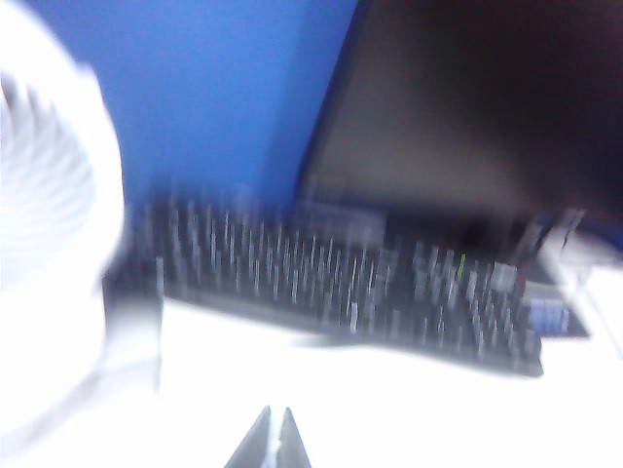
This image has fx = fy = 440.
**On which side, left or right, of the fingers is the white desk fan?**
left

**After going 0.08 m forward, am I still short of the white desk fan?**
yes

